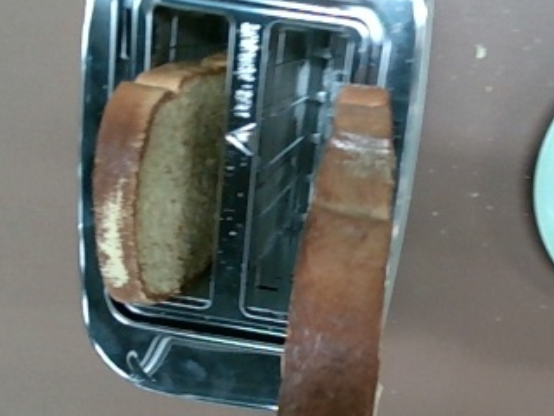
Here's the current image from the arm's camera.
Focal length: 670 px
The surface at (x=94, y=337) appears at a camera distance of 35 centimetres.
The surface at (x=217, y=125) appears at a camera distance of 34 centimetres.
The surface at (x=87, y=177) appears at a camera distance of 33 centimetres.
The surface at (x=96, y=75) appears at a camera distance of 31 centimetres.
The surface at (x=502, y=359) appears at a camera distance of 50 centimetres.
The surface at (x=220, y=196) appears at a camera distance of 32 centimetres.
